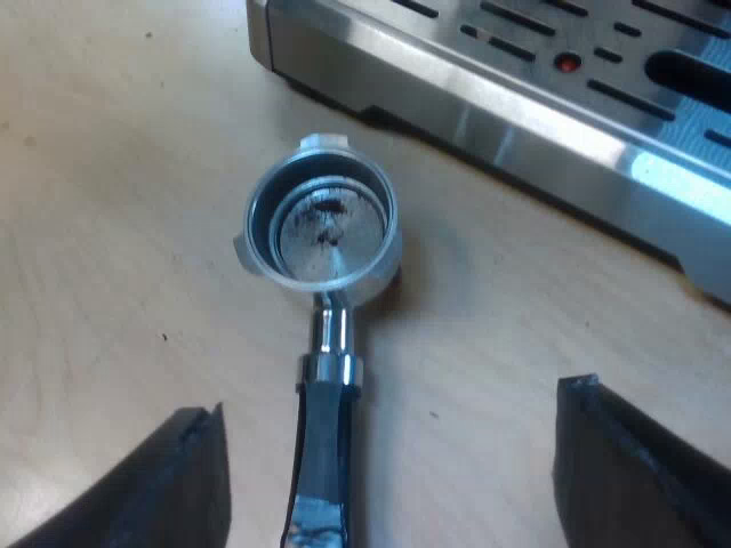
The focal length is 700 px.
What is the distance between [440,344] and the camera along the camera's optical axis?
0.993 ft

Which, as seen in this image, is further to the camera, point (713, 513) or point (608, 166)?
point (608, 166)

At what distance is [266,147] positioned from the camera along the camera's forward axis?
0.363 m

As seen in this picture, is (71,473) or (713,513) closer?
(713,513)

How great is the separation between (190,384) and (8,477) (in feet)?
0.282

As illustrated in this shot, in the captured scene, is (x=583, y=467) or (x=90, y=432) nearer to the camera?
(x=583, y=467)

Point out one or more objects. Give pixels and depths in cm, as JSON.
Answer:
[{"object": "handle", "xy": [326, 445], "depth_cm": 25.8}, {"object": "basket", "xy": [323, 234], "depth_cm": 28.1}, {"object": "worktop", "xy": [103, 171], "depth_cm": 37.1}]

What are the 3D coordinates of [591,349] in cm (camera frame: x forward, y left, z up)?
(29.2, -9.0, -2.6)

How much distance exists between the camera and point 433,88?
30.0cm

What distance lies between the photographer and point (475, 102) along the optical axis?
292 millimetres

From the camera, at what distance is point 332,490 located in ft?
0.834

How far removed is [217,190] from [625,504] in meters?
0.297

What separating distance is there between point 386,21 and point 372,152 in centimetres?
6.5

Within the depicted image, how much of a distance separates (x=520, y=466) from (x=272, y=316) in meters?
0.127

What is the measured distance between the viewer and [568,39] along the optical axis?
29.2 centimetres

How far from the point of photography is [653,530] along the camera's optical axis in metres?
0.083

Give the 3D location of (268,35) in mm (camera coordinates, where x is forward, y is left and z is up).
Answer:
(345, 53, 123)

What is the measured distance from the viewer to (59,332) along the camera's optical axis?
0.332 meters
